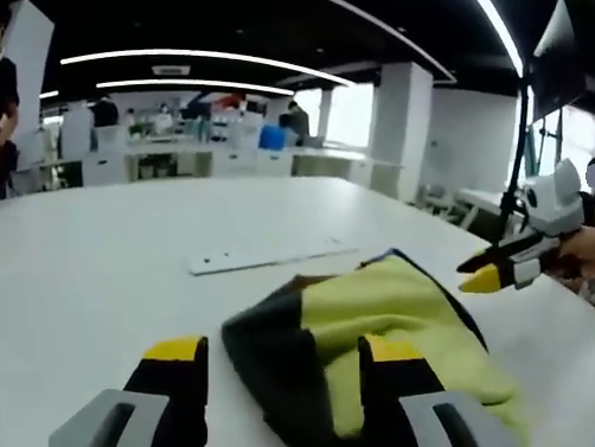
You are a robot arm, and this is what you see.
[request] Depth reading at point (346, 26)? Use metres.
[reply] 2.76m
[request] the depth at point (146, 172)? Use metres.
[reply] 3.79m
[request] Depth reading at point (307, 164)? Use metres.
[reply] 3.29m
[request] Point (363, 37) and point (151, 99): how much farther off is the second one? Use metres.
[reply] 1.60m
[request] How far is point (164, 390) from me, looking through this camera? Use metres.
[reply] 0.06m
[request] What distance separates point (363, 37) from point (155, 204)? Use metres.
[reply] 3.99m
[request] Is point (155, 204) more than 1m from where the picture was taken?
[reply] no
